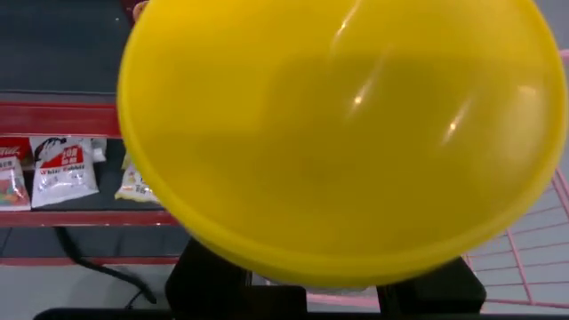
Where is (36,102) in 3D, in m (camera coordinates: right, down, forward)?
(-0.240, -0.056, 0.284)

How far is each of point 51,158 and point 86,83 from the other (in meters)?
0.485

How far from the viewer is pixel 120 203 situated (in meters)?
0.667

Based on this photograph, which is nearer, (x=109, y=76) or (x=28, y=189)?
(x=109, y=76)

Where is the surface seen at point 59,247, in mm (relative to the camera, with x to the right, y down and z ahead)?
(-762, 298, 995)

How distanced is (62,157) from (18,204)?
0.136 metres

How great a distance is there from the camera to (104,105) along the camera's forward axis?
288 mm

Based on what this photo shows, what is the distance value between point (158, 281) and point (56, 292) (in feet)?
1.118

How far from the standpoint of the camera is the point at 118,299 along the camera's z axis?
3.323ft

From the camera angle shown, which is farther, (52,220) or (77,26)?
(52,220)

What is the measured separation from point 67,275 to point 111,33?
1.043 m

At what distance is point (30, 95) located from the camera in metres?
0.288

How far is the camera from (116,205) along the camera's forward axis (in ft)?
2.181

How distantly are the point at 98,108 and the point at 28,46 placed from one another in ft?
0.403

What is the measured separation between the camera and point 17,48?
315mm

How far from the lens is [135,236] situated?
1.019 meters

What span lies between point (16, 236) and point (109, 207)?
635 mm

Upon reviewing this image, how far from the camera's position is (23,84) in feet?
0.961

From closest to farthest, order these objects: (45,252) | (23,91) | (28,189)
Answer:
1. (23,91)
2. (28,189)
3. (45,252)

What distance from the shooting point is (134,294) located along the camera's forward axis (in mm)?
1019

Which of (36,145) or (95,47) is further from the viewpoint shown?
(36,145)

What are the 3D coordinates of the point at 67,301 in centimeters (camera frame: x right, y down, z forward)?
(-74.2, 48.8, 100.7)

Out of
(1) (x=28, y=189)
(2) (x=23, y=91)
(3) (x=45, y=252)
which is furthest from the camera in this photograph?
(3) (x=45, y=252)
